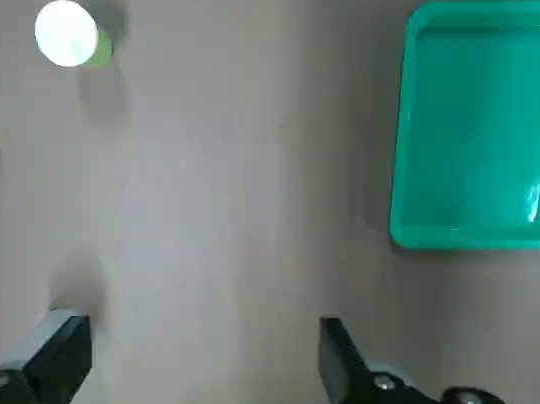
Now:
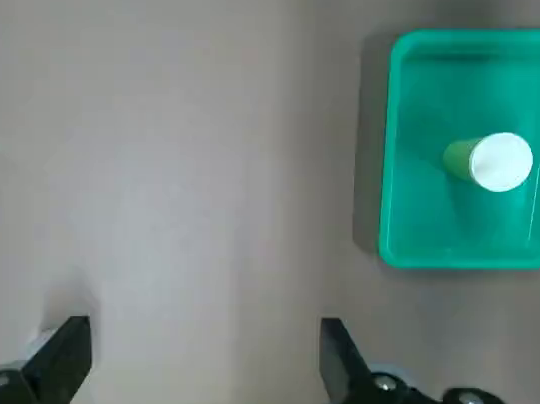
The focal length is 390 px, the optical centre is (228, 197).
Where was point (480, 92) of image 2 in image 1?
[499, 67]
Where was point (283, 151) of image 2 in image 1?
[293, 129]
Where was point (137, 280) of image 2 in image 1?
[144, 261]
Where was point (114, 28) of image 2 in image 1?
[119, 1]
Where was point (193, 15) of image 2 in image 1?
out of view
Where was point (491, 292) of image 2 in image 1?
[505, 274]
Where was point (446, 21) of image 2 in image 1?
out of view
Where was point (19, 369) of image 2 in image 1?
on the gripper
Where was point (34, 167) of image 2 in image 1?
[38, 146]
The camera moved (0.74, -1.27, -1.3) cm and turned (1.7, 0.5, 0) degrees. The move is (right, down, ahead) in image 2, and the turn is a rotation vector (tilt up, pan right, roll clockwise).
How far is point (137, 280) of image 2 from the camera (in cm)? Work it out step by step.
In image 1: (144, 261)
Lens distortion: small
Corrected for the turn = (144, 261) rotated by (-1.7, -0.5, 0) degrees = (140, 273)
Shift in y = 273 - 280 = -7 px, too small to triangulate
Estimated depth ≈ 58.7 cm
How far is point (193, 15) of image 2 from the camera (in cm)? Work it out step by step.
In image 1: out of view, so can't triangulate
Estimated depth ≈ 53.0 cm
